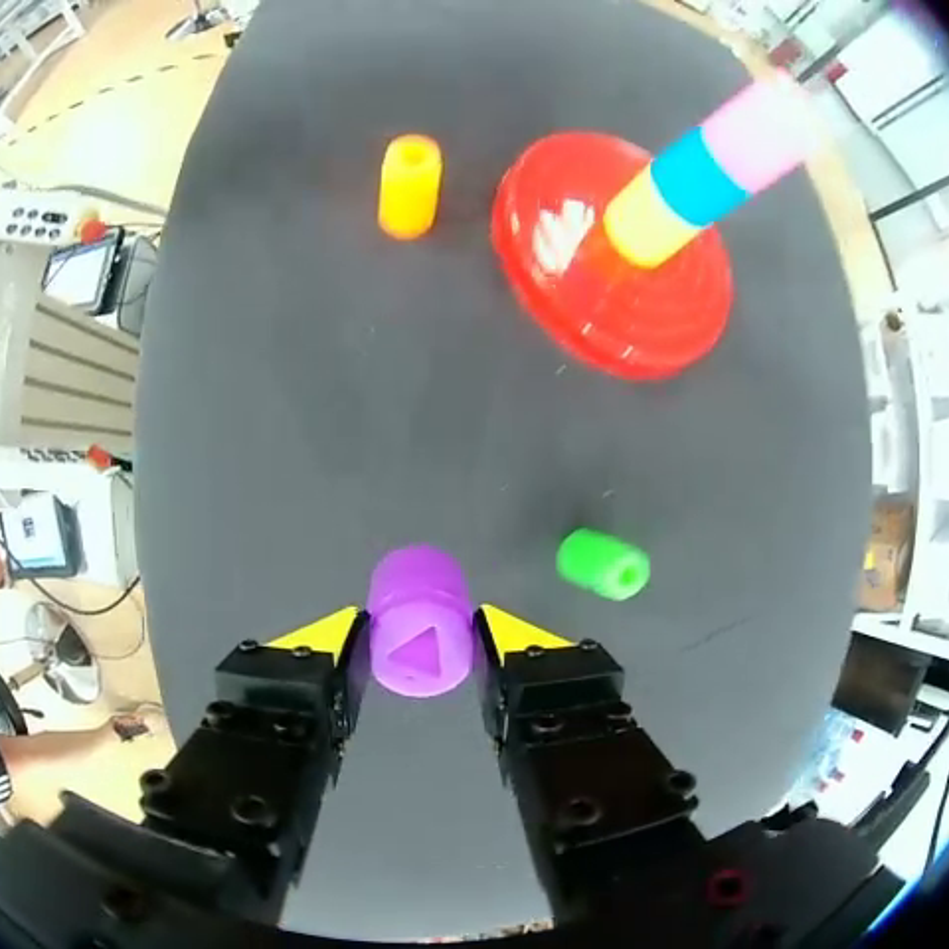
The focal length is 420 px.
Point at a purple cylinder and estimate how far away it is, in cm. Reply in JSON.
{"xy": [420, 621], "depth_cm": 9.4}
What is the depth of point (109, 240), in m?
0.54
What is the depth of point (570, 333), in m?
0.21
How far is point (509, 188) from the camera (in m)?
0.20
